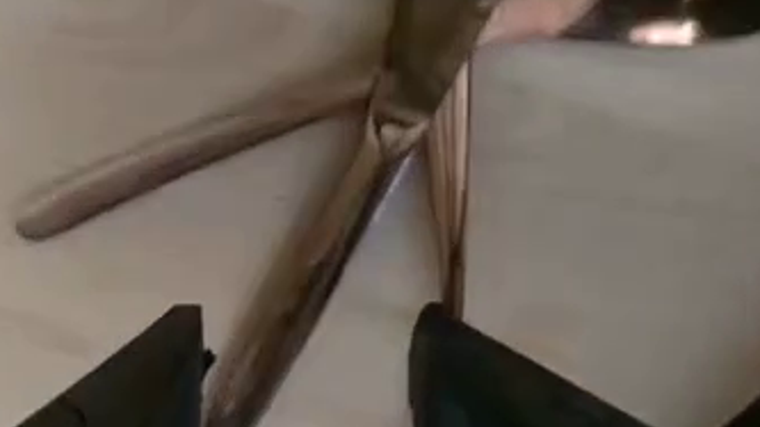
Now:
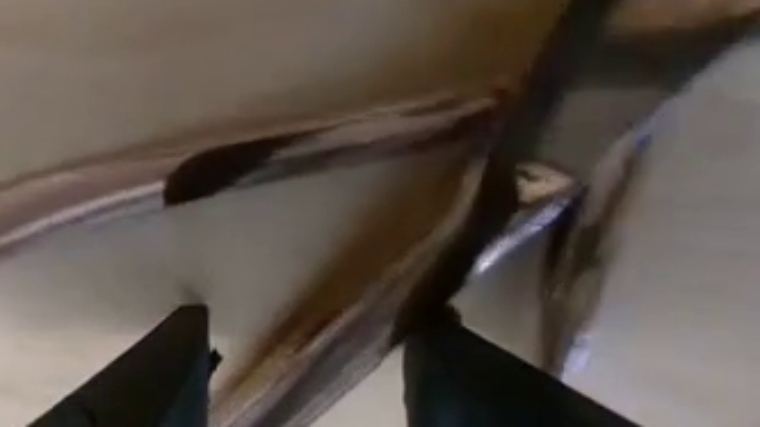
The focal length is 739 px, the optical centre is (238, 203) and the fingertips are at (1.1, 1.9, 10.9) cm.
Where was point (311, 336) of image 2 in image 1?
[292, 291]
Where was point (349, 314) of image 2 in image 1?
[311, 266]
